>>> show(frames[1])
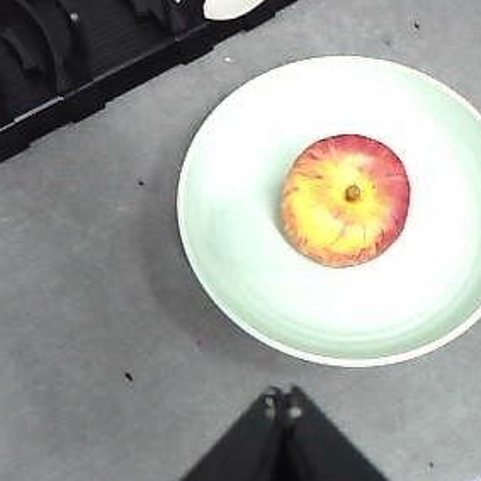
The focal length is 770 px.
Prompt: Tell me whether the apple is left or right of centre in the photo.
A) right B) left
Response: A) right

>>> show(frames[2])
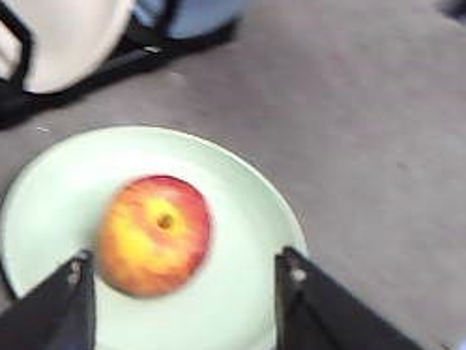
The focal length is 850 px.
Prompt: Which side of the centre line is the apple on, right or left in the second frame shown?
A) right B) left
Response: B) left

